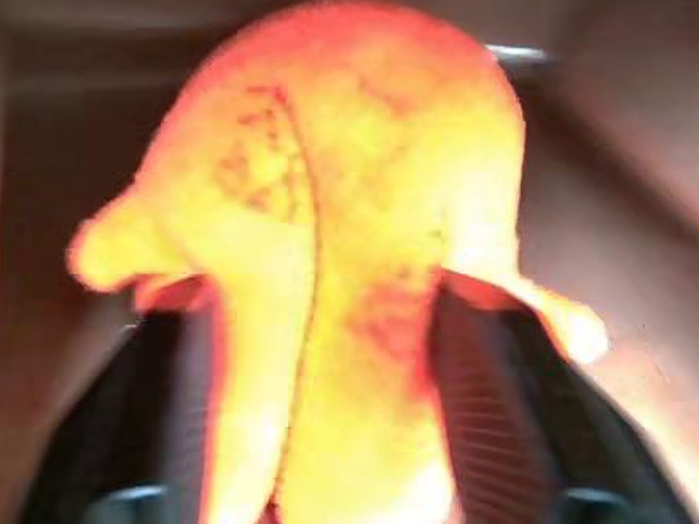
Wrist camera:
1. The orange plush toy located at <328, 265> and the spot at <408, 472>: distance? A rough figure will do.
Around 0.04 m.
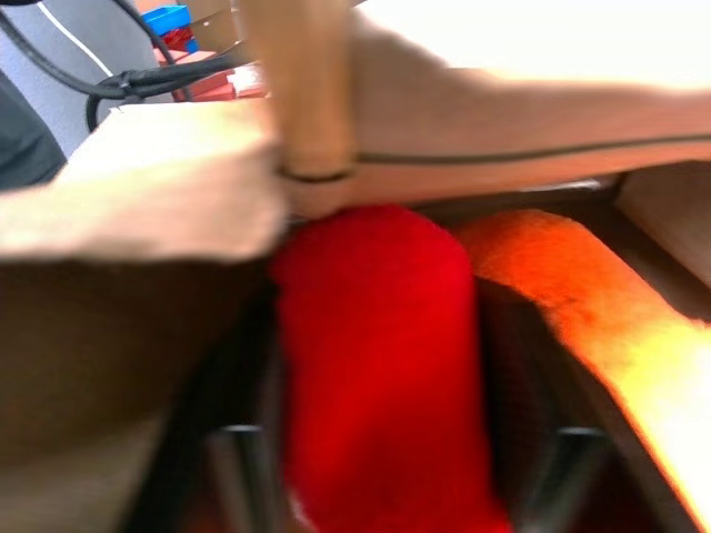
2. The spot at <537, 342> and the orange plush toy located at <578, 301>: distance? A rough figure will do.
Around 0.05 m.
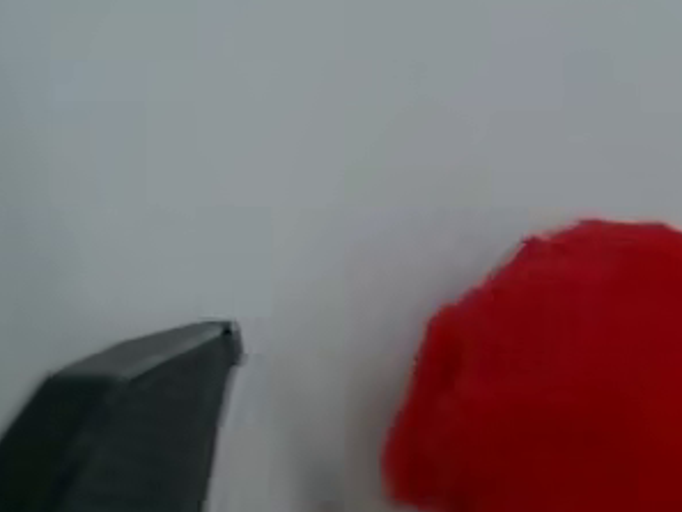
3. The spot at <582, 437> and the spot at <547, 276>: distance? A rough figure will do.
Around 0.02 m.
